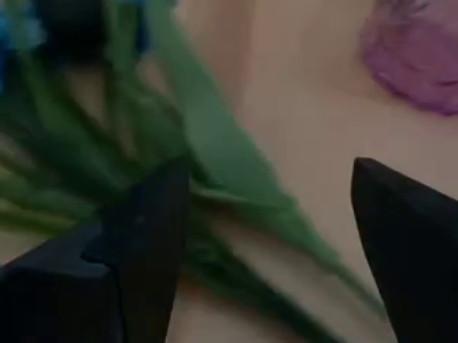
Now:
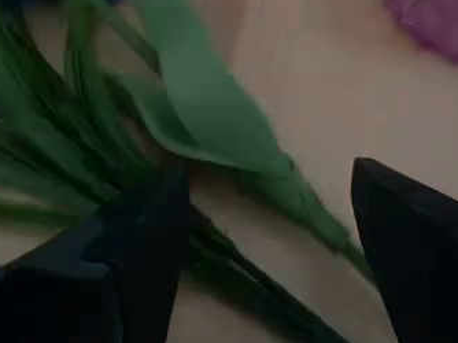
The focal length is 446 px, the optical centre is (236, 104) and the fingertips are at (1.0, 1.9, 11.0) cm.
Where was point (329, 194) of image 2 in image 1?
[323, 223]
